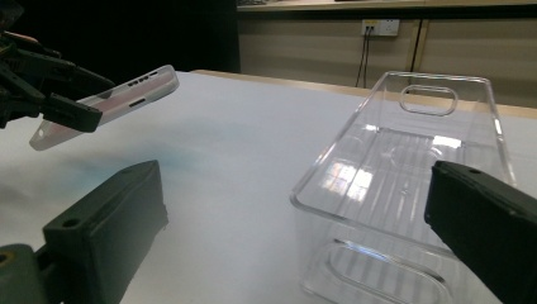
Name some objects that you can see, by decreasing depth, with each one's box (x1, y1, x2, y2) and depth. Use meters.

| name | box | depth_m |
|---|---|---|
| white power outlet | [361, 19, 400, 37] | 1.311 |
| clear plastic bin | [291, 72, 514, 304] | 0.126 |

